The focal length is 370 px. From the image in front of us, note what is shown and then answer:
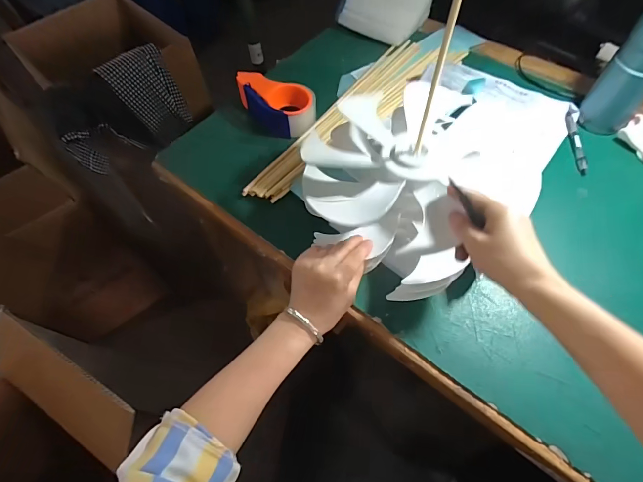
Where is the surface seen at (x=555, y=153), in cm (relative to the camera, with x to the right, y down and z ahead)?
(39.2, -14.6, 61.8)

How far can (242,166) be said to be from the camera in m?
0.67

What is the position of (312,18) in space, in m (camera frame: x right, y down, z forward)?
(-0.026, -0.604, 1.001)

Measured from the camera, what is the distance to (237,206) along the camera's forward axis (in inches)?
23.20

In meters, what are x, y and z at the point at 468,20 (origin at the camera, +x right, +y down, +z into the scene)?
(0.420, -0.631, 1.052)

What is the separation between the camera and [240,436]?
1.187 ft

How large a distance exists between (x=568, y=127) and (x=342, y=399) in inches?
23.44

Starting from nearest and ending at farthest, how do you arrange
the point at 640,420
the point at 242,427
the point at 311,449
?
the point at 640,420 → the point at 242,427 → the point at 311,449

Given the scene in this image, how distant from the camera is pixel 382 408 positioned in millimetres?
550

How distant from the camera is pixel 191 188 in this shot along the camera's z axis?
2.014ft

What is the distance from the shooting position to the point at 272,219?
0.58m

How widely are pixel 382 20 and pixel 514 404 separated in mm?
737

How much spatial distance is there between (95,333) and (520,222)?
141.7 cm

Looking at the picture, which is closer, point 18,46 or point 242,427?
point 242,427

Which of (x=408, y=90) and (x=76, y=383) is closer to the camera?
(x=408, y=90)

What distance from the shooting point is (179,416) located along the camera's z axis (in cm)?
33.7

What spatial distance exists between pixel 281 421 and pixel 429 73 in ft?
2.07

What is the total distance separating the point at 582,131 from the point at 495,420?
20.30 inches

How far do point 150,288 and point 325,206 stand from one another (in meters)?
1.20

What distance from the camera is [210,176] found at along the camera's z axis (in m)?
0.65

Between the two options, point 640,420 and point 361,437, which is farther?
point 361,437

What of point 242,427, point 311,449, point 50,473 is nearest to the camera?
point 242,427

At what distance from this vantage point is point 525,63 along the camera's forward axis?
2.415ft
